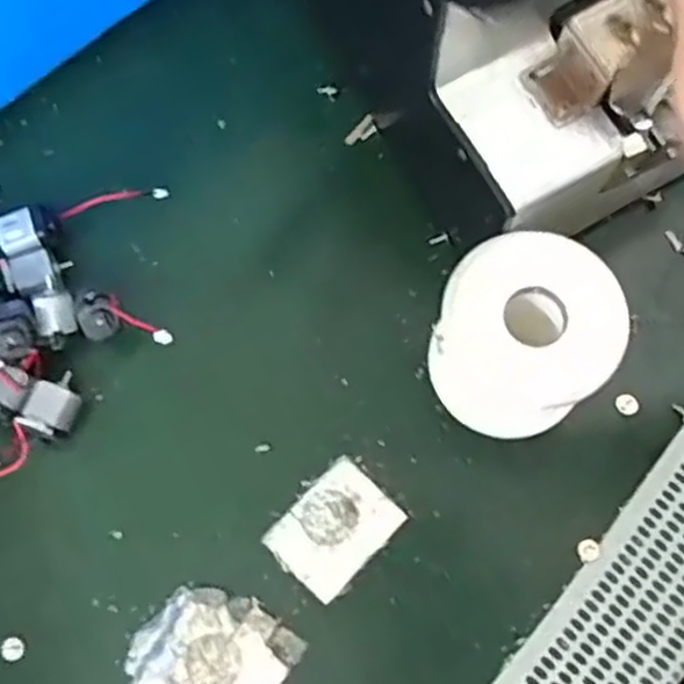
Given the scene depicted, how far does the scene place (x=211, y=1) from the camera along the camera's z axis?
380 mm

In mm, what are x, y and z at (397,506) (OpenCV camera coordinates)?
(22, 66, 330)

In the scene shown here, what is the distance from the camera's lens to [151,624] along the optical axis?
1.048 ft

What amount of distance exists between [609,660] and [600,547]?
41 millimetres

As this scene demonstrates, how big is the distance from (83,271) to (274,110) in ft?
0.372

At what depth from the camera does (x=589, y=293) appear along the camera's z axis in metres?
0.282

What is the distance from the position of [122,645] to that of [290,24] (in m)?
0.278

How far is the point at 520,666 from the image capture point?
31.2 cm

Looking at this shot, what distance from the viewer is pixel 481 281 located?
288 millimetres

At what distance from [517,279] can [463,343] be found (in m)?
0.029

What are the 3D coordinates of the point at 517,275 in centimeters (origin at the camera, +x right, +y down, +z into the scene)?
(6.2, -2.3, 28.7)

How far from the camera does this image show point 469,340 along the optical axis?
0.289 metres

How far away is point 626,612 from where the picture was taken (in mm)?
315

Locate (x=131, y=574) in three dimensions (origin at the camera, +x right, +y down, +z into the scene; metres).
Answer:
(-0.082, 0.091, 0.327)

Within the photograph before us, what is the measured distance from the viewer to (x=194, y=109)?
376mm

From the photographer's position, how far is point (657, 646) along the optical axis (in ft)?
1.017

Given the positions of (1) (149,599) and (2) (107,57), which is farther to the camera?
(2) (107,57)

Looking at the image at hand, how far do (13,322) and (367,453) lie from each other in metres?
0.149

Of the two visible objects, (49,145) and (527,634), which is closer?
(527,634)

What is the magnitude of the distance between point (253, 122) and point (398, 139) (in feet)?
0.223

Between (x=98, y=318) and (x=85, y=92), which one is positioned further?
(x=85, y=92)
